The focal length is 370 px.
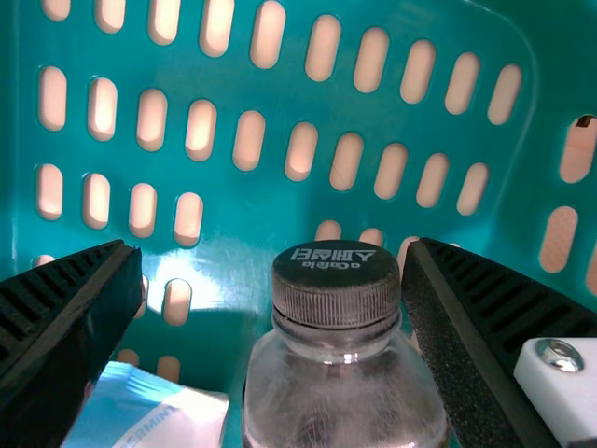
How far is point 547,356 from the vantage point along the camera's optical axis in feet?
0.202

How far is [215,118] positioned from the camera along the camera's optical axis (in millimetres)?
135

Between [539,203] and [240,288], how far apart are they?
120 millimetres

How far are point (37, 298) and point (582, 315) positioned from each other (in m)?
0.121

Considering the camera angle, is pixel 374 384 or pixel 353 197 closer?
pixel 374 384

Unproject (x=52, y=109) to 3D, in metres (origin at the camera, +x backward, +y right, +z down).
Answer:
(-0.131, -0.089, -0.039)

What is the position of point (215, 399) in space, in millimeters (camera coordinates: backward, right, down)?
(-130, -30, 65)

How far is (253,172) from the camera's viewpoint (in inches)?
5.55

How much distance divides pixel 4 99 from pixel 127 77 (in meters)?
0.042

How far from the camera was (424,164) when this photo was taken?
5.66 inches

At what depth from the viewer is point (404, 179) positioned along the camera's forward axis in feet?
0.475

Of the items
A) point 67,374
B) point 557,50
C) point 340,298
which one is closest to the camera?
point 67,374

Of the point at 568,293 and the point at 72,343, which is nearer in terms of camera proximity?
the point at 72,343

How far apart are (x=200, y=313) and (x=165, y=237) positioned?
0.036m

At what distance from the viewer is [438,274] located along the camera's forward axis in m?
0.097

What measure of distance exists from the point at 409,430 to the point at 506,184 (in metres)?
0.101

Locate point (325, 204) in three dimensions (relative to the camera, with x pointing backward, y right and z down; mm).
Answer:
(-146, 11, -5)

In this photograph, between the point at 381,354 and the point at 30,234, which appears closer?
the point at 381,354

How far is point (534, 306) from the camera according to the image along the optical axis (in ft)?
0.264

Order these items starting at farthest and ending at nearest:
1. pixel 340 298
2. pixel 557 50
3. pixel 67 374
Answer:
pixel 557 50 > pixel 340 298 > pixel 67 374

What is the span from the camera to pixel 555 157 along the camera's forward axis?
128 mm

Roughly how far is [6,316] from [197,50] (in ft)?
0.326

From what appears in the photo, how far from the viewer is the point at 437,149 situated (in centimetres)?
14.2
